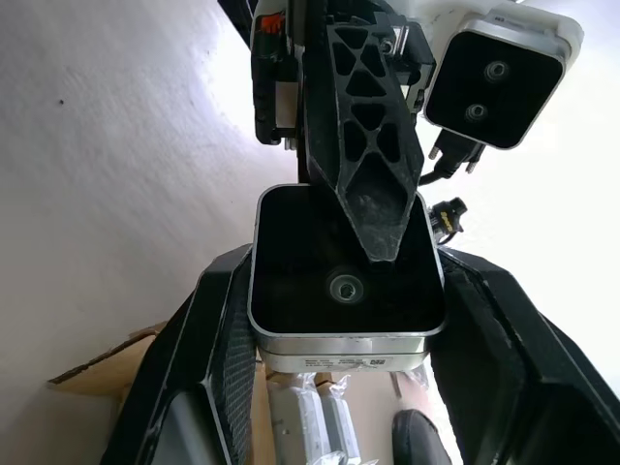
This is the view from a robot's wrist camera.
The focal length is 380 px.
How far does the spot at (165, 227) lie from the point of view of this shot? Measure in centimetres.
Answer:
22 centimetres.
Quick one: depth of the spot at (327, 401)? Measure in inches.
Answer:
9 inches.
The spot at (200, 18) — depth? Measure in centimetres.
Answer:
41 centimetres.
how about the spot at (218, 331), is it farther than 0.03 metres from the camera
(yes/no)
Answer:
Yes.
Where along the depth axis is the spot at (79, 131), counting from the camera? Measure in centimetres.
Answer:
20 centimetres.
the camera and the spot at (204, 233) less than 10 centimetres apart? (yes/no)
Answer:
No.
